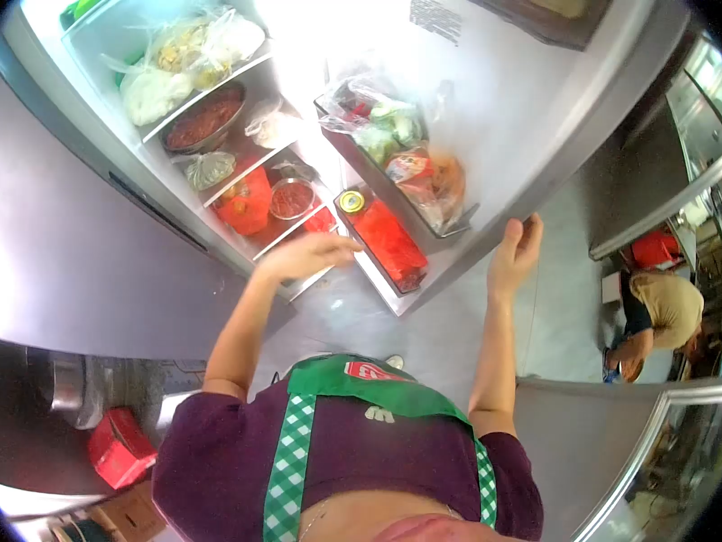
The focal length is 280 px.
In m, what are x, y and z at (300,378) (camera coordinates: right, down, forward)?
(-0.066, 0.117, 0.283)

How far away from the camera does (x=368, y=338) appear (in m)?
1.39

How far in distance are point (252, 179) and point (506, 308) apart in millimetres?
799

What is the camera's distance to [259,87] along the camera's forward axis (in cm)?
65.1

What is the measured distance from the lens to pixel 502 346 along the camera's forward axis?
0.35 meters

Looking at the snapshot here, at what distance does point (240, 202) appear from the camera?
0.77 m

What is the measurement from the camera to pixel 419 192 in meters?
0.34

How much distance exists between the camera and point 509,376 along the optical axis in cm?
36.0

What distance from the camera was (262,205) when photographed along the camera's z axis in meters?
0.82

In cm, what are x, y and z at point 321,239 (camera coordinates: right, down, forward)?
(-5.6, -4.4, 38.8)

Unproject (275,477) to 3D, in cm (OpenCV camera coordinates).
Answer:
(-5.9, 14.8, 15.0)

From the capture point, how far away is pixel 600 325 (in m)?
1.46

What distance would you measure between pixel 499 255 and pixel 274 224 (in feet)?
2.56

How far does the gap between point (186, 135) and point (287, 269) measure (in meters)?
0.56

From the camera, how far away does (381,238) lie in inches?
28.88
